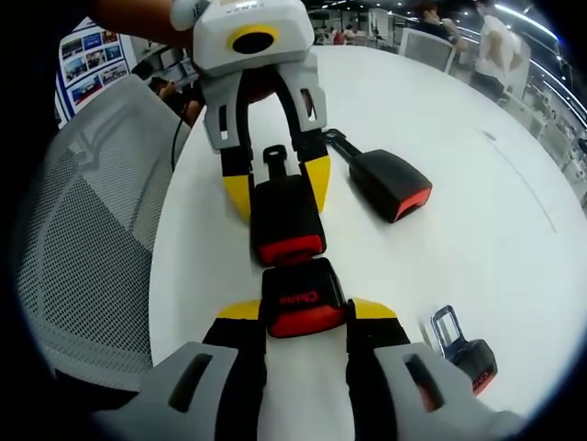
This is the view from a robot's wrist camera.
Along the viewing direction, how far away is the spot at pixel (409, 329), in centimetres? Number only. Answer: 11.1
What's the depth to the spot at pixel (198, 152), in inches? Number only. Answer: 10.7
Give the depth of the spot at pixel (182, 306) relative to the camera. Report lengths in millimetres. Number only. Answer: 136
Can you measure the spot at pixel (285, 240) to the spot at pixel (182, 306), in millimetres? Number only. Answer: 112
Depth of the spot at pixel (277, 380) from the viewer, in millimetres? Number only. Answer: 100
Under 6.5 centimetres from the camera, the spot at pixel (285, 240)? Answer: nope
